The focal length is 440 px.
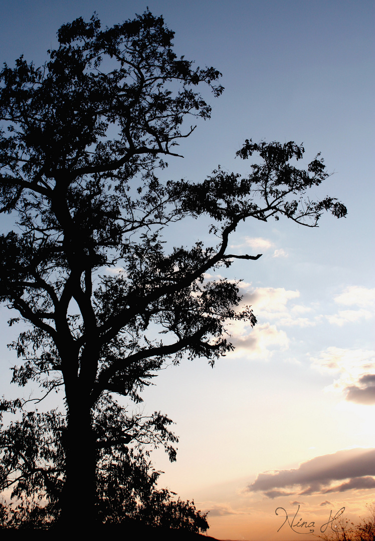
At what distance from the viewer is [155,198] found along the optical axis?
16062 mm

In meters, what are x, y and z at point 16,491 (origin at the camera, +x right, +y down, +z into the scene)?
(-5.02, 6.50, 12.85)

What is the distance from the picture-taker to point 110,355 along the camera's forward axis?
49.8 feet

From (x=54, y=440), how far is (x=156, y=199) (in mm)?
8759

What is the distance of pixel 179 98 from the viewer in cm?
1644

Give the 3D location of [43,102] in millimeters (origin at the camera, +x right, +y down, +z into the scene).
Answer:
(-4882, -5697, 14797)

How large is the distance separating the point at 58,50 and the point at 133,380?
11411 mm

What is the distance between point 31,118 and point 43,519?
12.8 metres

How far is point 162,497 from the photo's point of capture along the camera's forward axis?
1354 cm

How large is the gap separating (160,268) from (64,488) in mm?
6996

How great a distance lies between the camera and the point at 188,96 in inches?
650

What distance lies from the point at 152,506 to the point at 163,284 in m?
6.80

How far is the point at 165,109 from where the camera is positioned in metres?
16.3

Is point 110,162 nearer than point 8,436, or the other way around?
point 8,436

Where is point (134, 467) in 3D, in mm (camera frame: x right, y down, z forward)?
(-1635, 6081, 13500)

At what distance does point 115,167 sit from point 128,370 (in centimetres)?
715

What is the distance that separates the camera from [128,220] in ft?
50.4

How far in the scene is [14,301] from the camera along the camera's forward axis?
1352cm

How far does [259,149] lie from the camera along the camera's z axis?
14773 mm

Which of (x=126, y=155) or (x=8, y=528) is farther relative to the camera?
(x=126, y=155)

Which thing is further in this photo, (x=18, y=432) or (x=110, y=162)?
(x=110, y=162)
